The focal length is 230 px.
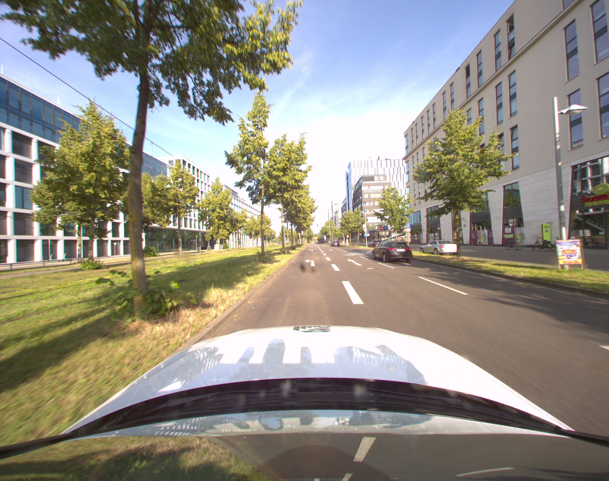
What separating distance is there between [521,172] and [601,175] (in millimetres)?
6765

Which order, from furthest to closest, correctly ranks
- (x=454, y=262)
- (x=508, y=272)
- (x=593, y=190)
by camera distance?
1. (x=593, y=190)
2. (x=454, y=262)
3. (x=508, y=272)

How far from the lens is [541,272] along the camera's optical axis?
8.45 metres

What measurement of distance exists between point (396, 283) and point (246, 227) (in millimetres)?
48152

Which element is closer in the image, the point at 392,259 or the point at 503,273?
the point at 503,273

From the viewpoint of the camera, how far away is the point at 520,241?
2051 centimetres

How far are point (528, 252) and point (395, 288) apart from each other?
60.3 feet

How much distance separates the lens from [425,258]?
15.4 m

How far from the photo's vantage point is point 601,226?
1756 centimetres

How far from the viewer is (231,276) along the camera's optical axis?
9.20 metres

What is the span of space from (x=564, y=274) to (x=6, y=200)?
50946 mm

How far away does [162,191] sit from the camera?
75.9 ft

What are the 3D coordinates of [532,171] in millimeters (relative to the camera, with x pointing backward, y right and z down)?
(-22247, 21895, -6559)

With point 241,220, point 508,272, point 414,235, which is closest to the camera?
point 508,272

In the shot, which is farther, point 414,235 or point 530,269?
point 414,235

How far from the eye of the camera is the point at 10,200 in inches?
1121

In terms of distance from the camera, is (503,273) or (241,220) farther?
(241,220)

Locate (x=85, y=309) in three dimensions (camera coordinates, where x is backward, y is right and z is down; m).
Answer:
(-5.36, -5.26, 1.63)

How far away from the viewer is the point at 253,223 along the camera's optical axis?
54.6 m

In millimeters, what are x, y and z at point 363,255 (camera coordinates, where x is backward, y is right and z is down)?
(-23062, 5580, 1594)

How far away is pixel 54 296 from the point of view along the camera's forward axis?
23.3 feet

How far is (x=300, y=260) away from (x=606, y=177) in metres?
25.6

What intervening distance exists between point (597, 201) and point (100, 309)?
2996 centimetres
